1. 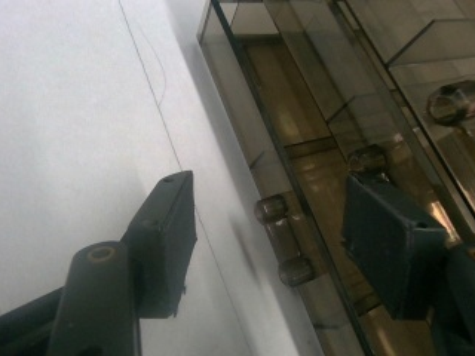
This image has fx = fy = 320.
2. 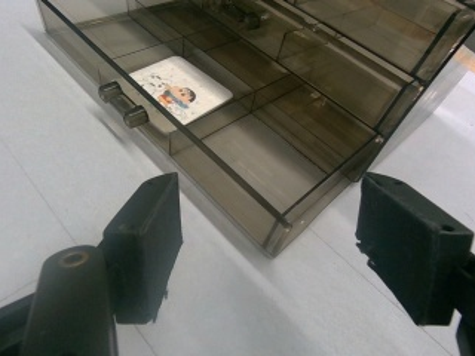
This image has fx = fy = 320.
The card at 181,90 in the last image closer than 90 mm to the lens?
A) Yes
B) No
B)

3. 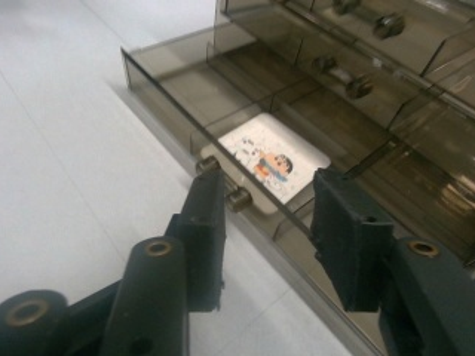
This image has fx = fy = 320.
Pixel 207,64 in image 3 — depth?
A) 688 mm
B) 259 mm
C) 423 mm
B)

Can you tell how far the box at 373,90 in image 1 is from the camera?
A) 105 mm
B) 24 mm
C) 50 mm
A)

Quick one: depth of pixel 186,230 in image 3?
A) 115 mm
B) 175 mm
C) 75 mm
C)

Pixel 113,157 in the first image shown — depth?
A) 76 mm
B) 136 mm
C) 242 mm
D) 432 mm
B)

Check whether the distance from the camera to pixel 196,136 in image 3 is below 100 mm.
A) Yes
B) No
B)

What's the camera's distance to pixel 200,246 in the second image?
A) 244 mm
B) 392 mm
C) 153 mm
C)

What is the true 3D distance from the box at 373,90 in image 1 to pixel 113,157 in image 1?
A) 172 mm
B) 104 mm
B)

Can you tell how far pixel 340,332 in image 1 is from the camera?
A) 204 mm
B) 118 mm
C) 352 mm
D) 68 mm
B)

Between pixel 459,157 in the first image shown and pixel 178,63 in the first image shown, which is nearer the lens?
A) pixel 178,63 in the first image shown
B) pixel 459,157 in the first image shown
B)

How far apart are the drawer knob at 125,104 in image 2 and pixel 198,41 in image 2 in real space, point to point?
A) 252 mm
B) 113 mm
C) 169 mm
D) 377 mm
B)

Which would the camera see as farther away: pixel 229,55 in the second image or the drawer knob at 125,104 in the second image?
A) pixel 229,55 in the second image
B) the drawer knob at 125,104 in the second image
A)

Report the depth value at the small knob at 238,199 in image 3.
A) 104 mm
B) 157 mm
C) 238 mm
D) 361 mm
B)

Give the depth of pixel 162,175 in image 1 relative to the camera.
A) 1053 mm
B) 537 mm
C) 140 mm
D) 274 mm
C)

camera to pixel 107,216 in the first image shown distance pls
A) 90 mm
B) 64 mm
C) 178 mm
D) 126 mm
D)

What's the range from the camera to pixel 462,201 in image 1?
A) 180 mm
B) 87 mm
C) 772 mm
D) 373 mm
B)

